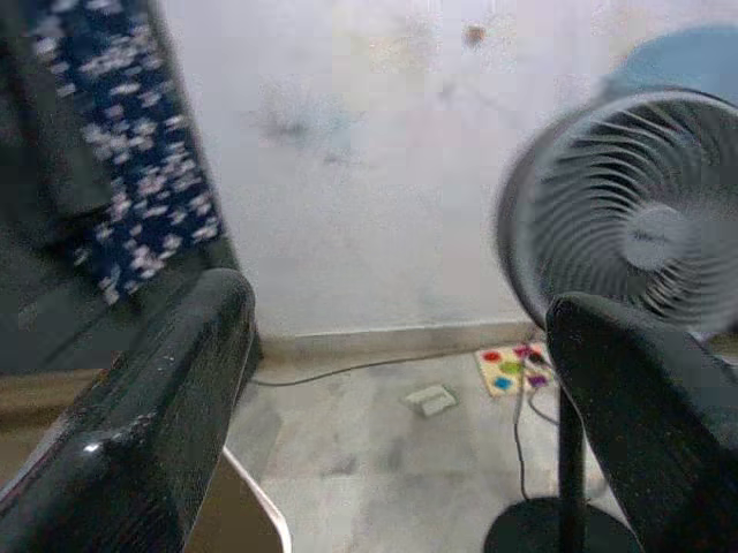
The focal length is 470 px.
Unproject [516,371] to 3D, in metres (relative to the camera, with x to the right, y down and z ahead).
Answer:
(0.382, 0.249, 1.252)

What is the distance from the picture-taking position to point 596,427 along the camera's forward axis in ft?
0.28

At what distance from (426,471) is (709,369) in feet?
3.40

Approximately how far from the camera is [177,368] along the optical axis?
0.06 m

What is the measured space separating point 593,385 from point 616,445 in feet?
0.04

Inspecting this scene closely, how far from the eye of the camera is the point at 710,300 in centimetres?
45.6

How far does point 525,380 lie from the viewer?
3.984 ft

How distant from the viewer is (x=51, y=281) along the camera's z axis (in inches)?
30.16

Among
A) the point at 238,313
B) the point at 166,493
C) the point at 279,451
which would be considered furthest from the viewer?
the point at 279,451

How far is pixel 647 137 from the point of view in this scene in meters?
0.42

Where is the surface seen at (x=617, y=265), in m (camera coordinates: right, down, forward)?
(0.234, -0.012, 0.448)

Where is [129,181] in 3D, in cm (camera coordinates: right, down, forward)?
(-46.3, -18.5, 89.3)

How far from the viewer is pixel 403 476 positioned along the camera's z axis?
40.04 inches

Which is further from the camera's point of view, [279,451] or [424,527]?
[279,451]

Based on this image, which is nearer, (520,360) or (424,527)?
(424,527)

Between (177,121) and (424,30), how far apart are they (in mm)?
590

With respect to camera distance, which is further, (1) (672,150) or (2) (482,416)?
(2) (482,416)

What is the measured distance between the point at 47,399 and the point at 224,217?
1051 millimetres

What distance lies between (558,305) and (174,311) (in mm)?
76

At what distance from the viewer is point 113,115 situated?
0.87 metres

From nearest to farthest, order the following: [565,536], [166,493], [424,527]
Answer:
[166,493] → [565,536] → [424,527]

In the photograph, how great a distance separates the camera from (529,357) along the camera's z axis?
1277 millimetres

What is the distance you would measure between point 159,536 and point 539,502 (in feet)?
3.22
